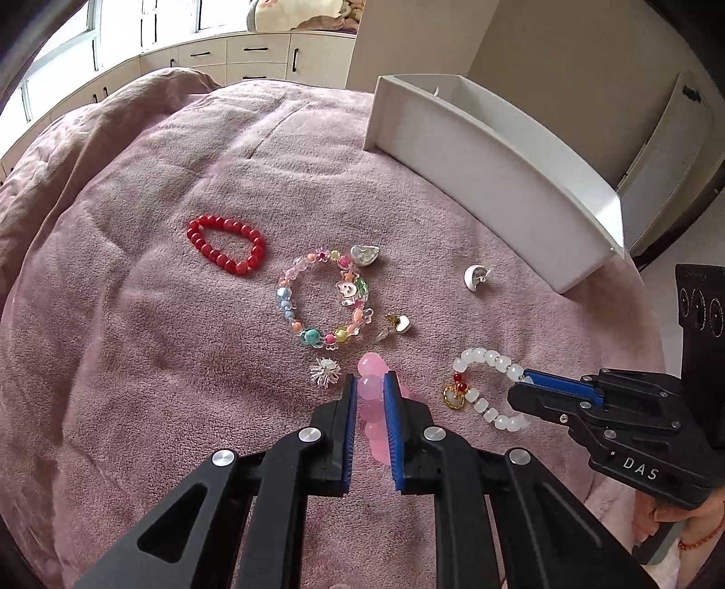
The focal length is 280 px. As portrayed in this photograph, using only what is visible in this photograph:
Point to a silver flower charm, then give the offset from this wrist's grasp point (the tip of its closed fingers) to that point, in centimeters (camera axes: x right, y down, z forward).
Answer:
[325,372], offset (-2.6, 0.4, 4.6)

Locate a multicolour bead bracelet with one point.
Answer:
[323, 298]

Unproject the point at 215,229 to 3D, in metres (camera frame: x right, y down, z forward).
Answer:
(-0.132, -0.073, 0.211)

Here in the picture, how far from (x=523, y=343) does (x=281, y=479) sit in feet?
0.720

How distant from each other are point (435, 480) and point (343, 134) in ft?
1.167

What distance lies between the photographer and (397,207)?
25.1 centimetres

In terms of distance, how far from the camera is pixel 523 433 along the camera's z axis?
0.584 ft

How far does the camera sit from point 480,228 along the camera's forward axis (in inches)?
10.30

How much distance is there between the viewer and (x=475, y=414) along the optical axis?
18.1 cm

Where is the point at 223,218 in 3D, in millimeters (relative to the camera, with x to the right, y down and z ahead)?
(-128, -86, 217)

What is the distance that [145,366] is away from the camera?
148 millimetres

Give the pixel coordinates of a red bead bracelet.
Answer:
[226, 243]

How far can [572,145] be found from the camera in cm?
75.7

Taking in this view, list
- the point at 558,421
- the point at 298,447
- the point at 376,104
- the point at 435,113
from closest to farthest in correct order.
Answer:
the point at 298,447 → the point at 558,421 → the point at 435,113 → the point at 376,104

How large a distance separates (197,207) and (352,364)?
0.203 m

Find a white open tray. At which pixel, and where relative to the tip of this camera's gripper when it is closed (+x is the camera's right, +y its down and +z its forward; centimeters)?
[490,181], offset (12.0, -16.2, 9.6)

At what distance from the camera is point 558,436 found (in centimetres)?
17.7

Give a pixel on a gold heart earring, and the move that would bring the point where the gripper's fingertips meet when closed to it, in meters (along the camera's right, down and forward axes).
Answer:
[399,324], offset (0.025, -0.026, 0.074)

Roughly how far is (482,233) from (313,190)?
0.173 metres

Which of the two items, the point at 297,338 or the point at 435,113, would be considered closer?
the point at 297,338

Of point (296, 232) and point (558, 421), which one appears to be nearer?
point (558, 421)

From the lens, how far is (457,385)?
0.188m

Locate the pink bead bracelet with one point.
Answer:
[372, 389]
